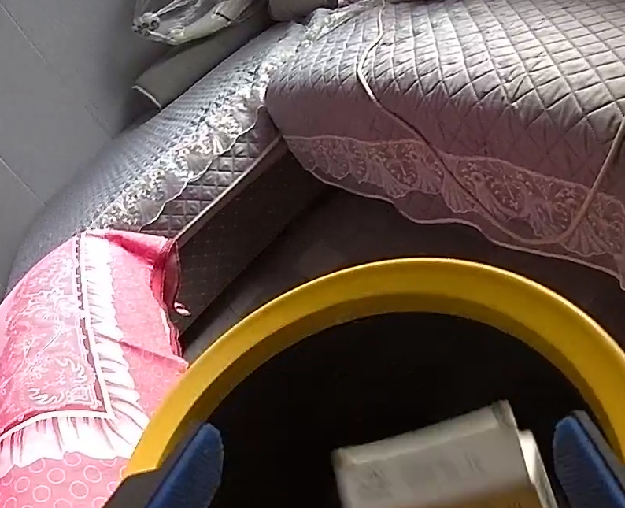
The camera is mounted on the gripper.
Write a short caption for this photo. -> Gripper holding a box over a bin
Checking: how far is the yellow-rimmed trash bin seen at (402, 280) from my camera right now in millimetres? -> That's 240 millimetres.
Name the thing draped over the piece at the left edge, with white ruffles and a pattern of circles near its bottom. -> A pink fabric cover
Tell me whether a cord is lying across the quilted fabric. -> Yes, a pale cord runs across the quilted fabric.
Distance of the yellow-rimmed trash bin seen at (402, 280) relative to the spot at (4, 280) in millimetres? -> Around 2128 millimetres.
